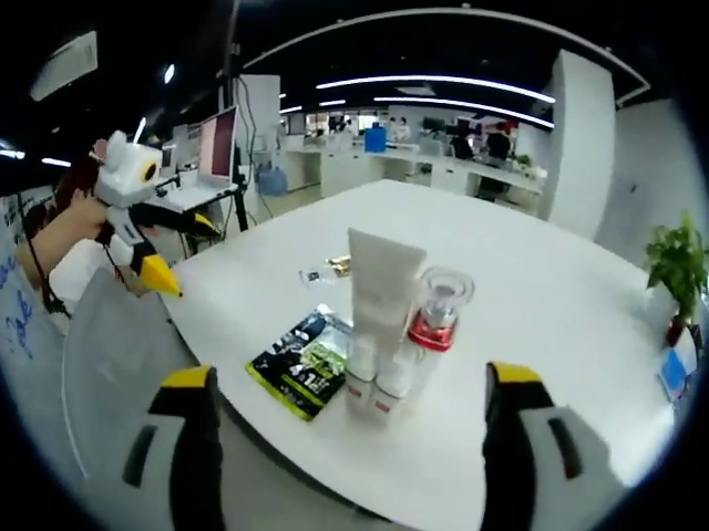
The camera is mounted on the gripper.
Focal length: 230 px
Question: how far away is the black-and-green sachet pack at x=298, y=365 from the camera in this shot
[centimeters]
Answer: 26.3

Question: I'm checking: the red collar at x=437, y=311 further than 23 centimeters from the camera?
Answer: no

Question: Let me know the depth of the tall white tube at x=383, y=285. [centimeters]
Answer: 16.5

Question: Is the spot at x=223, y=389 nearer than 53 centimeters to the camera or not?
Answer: yes

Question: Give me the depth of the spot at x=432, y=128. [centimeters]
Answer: 425.8

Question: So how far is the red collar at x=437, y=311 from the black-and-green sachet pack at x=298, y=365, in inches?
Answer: 7.5

